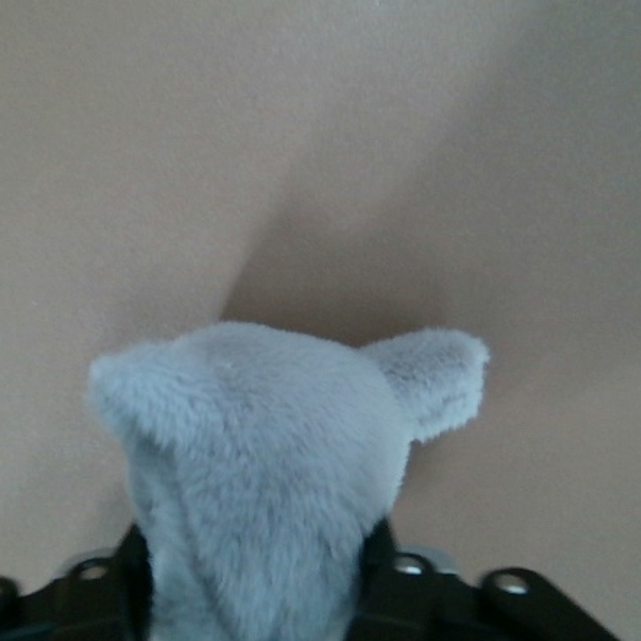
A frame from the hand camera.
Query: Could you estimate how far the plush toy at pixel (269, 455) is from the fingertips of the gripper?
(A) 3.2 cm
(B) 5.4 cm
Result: B
